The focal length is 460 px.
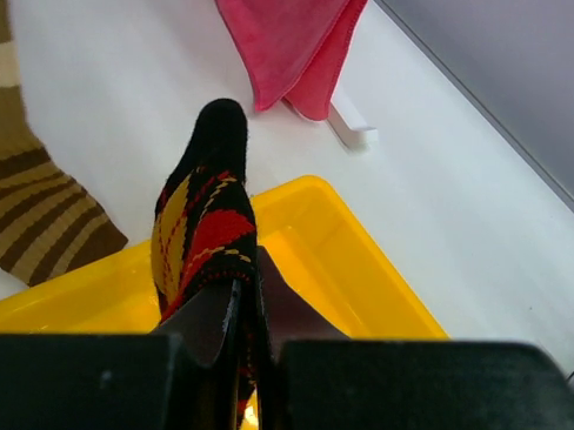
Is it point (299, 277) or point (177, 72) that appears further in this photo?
point (177, 72)

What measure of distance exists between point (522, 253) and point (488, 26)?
0.386 metres

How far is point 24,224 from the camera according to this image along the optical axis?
0.297 meters

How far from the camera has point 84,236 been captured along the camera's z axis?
0.326m

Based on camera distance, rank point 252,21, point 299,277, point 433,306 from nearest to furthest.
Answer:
1. point 299,277
2. point 433,306
3. point 252,21

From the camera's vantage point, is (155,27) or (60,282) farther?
(155,27)

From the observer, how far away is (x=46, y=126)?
0.389m

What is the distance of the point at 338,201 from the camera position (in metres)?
0.382

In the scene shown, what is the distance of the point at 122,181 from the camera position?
1.273ft

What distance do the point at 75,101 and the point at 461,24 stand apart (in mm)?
617

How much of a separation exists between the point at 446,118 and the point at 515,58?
0.191m

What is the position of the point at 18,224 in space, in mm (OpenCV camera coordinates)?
(-179, 7, 294)

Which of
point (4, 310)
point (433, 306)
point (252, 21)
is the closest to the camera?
point (4, 310)

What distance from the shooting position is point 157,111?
44.5cm

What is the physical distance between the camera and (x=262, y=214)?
36.4cm

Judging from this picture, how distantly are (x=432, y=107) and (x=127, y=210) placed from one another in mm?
431

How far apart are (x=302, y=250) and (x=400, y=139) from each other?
22.6 cm

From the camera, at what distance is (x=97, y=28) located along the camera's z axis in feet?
1.566

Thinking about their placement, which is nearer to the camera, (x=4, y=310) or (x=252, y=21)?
(x=4, y=310)

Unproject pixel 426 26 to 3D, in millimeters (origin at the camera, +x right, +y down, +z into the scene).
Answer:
(238, -323, 796)

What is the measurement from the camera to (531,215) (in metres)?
0.570

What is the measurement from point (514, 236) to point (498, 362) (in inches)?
21.96

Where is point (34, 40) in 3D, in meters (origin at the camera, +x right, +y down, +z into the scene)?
(-0.251, -0.174, 0.436)
